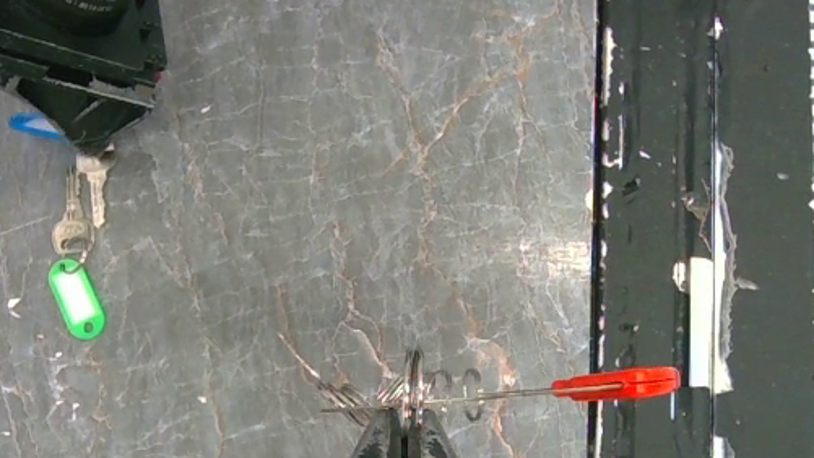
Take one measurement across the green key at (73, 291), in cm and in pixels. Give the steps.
Actual size ≈ 4.8 cm
Edges: (60, 260), (92, 336)
Size in pixels = √((92 - 60)² + (336 - 260)²) = 82 px
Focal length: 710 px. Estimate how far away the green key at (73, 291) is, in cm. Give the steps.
Distance from the camera = focal length × actual size / size in pixels = 710 × 4.8 / 82 = 41.6 cm
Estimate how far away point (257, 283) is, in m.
0.396
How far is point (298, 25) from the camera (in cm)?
41.1
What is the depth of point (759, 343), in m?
0.370
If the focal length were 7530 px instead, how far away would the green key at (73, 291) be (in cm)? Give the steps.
Distance from the camera = focal length × actual size / size in pixels = 7530 × 4.8 / 82 = 440.8 cm
